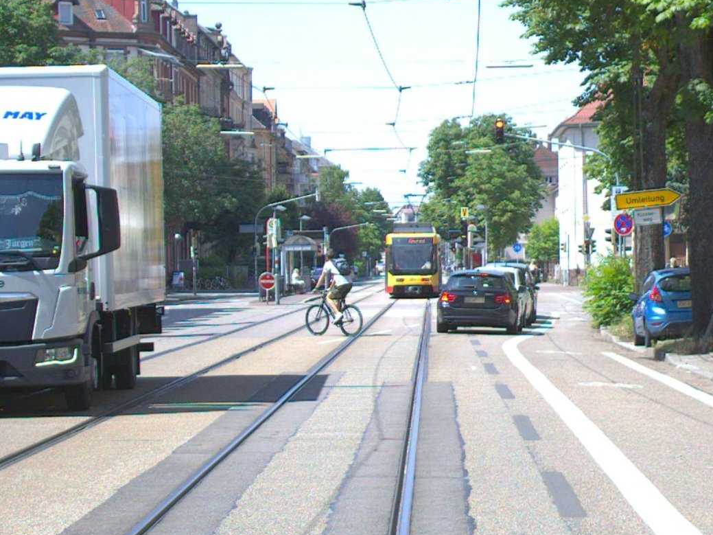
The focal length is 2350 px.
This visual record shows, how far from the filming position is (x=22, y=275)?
23.6 metres

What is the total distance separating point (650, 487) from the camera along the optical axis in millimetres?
15464

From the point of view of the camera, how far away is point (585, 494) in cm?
1497

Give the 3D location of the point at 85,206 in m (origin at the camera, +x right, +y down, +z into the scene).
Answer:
(-2.88, -0.64, 25.17)

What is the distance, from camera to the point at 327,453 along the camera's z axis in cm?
1798

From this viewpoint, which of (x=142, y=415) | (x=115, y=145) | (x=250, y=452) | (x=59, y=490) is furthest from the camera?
(x=115, y=145)

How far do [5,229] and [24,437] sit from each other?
419cm

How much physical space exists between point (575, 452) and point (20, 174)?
792 centimetres

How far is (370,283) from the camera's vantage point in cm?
4981

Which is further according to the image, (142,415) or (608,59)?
(608,59)

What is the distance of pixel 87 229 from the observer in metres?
25.0

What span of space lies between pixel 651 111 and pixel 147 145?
33.0 m

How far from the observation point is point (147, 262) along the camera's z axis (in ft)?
85.8

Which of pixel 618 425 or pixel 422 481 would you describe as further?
pixel 618 425

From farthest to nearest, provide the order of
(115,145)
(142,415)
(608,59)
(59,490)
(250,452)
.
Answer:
(608,59) > (115,145) > (142,415) > (250,452) > (59,490)

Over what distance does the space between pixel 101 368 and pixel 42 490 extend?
28.3ft

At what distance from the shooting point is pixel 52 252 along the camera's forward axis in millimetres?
23696

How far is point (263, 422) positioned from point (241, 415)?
1115mm

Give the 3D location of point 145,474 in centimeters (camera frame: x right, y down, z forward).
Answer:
(-147, 143, 1637)

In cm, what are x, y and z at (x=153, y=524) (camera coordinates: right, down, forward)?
(-116, 145, 1343)

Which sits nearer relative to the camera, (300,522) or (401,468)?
(300,522)

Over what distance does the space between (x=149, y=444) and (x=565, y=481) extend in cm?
442

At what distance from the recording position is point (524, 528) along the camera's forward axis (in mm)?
13075
